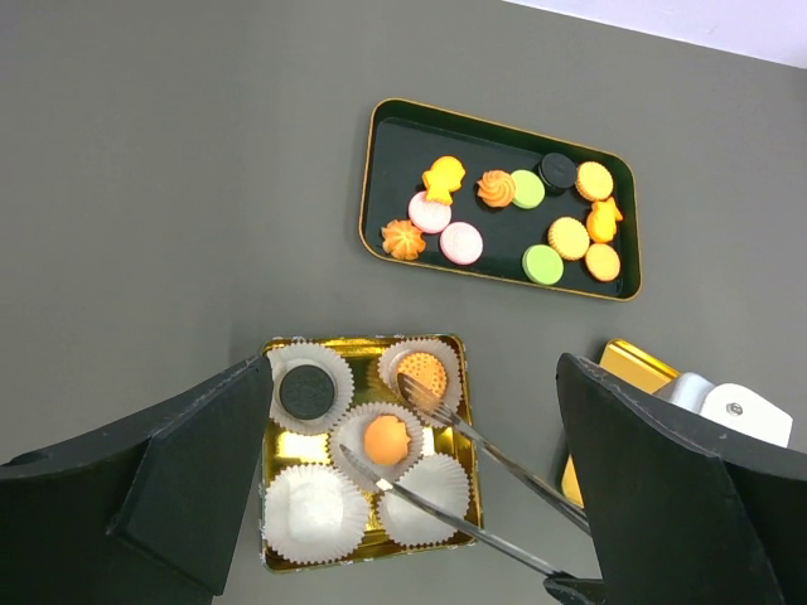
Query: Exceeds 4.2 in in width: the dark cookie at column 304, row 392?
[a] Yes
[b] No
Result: [b]
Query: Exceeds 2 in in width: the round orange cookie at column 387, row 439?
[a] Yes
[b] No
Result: [b]
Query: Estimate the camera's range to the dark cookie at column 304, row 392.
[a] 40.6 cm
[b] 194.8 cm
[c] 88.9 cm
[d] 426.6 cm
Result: [a]
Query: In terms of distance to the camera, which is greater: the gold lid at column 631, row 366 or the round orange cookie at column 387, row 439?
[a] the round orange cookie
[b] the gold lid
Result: [b]
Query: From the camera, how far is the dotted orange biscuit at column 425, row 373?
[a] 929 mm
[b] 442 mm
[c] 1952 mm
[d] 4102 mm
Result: [b]
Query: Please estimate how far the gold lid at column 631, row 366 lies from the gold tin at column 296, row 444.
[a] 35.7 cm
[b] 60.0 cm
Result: [a]
